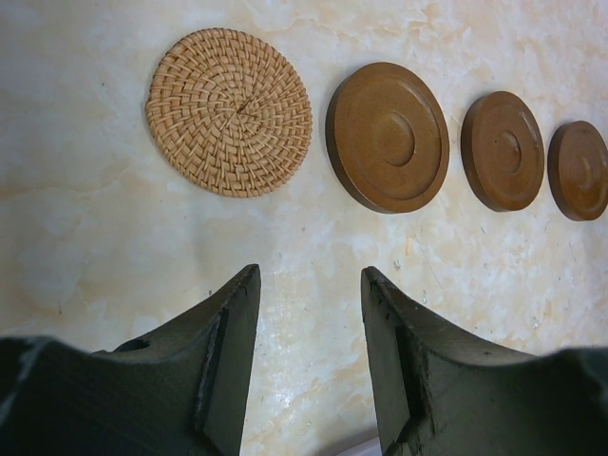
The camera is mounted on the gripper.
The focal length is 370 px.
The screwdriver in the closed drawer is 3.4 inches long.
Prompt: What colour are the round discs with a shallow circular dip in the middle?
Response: The round discs are brown.

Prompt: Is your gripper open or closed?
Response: It is open.

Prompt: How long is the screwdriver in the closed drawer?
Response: The screwdriver in the closed drawer is 3.4 inches long.

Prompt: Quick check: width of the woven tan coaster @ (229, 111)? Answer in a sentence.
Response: The woven tan coaster @ (229, 111) measures 95 mm across.

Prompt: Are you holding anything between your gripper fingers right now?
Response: No, there is nothing between my gripper fingers.

